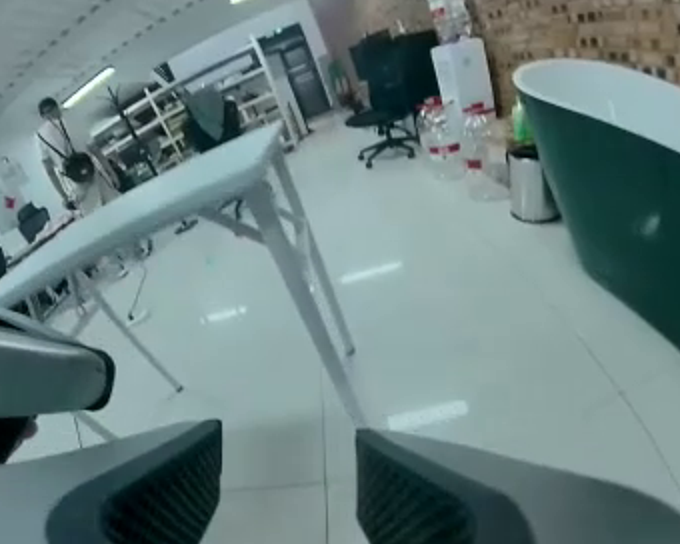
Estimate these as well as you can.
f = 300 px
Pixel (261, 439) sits 777 millimeters from the camera.
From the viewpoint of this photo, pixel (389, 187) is 2131 millimeters away.
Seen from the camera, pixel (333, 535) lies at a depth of 531 millimeters.
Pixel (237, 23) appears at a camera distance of 3851 millimeters.
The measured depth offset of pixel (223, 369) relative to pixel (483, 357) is 235 millimeters.
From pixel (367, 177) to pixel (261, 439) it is 2173 millimeters.
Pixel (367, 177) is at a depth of 2475 millimeters.
